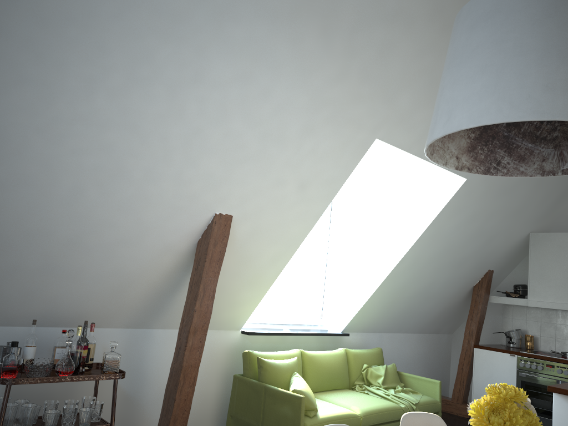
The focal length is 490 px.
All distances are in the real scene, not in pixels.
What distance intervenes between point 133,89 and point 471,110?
181 centimetres

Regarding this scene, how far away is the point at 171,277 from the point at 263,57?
1.77m

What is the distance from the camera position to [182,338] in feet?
11.5

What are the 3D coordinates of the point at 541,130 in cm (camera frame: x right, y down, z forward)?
(105, -34, 201)

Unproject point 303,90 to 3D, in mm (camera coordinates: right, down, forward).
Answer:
(127, -787, 3165)

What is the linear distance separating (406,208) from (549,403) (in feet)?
8.88

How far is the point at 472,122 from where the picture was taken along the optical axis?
1528 mm

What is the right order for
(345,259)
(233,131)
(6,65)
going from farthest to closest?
(345,259) > (233,131) > (6,65)

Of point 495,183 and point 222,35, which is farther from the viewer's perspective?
point 495,183

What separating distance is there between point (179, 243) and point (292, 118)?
1.19 m

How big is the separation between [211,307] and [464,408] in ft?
14.0

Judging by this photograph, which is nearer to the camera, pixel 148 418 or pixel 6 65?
pixel 6 65

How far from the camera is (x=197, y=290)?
3.48m

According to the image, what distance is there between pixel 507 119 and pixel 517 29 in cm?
31

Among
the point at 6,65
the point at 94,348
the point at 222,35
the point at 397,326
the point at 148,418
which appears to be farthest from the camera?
the point at 397,326

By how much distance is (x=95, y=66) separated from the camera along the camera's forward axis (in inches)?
97.5

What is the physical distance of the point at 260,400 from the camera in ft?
13.0

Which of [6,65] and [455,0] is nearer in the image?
[6,65]

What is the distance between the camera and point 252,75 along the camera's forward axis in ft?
9.58

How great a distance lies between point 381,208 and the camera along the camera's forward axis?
5.39m

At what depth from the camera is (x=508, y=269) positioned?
6586 millimetres

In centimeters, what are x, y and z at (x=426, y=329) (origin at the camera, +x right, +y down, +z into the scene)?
(192, 157, 660)

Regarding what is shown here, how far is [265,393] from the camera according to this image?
3.92m
